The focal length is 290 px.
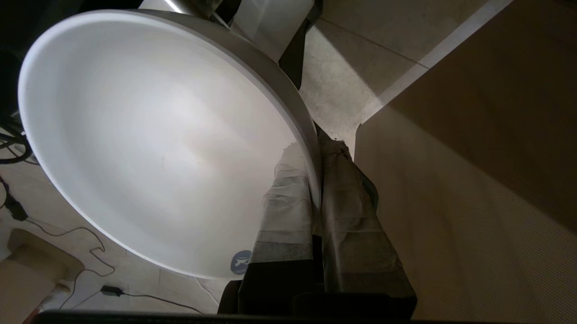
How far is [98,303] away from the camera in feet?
5.07

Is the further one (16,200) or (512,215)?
(16,200)

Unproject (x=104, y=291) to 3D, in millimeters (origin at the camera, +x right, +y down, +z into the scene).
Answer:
(-943, 657, 1456)

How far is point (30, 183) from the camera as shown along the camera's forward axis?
1123mm

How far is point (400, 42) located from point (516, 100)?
1.037 ft

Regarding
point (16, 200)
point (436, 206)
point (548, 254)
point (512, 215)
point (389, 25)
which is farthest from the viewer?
point (16, 200)

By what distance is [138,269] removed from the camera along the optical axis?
131.5 cm

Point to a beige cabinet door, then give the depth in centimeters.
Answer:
(450, 202), 32.1 centimeters

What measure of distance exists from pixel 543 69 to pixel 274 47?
0.34 metres

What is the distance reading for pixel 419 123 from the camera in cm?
48.0

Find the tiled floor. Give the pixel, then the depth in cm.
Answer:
(342,67), 64.1 cm

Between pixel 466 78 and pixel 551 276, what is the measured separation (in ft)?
1.10

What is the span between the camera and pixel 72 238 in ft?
4.16

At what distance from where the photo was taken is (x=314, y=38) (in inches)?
24.34

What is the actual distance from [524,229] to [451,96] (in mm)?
274

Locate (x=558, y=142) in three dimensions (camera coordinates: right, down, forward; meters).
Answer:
(0.241, -0.018, 0.256)

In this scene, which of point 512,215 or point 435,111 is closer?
point 512,215

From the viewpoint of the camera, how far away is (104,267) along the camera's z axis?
1.35 m

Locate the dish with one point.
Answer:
[158,134]

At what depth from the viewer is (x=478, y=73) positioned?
42.5cm
